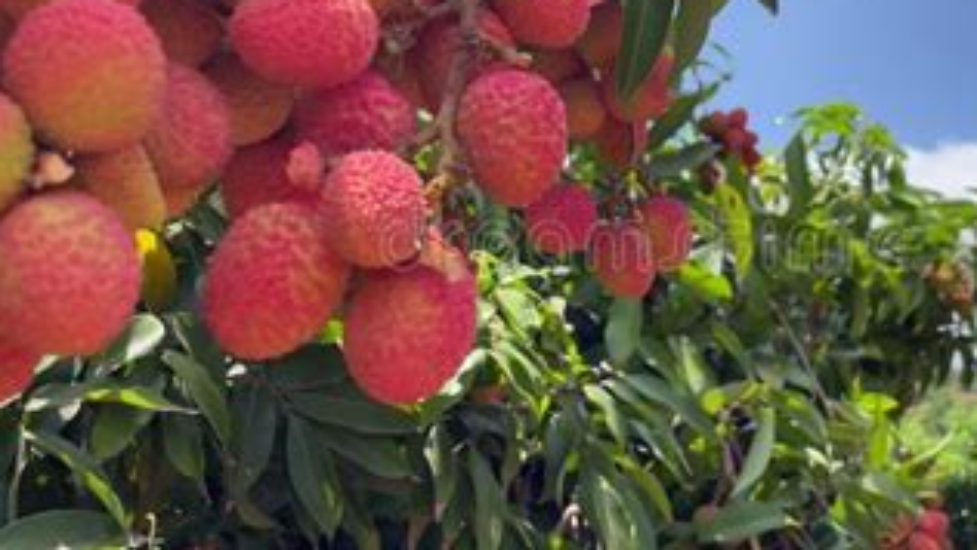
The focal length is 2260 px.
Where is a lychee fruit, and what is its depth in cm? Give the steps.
Location: (63, 273)
Endpoints: (38, 196), (85, 353)
Size in the image = sqrt((85 - 38)^2 + (353 - 196)^2) = 164 px
Real size ≈ 3.1 cm
Distance = focal length * real size / size in the image = 2260 * 3.1 / 164 = 42.7 cm
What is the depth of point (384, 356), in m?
0.48
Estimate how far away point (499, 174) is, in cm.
51.2
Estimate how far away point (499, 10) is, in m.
0.55
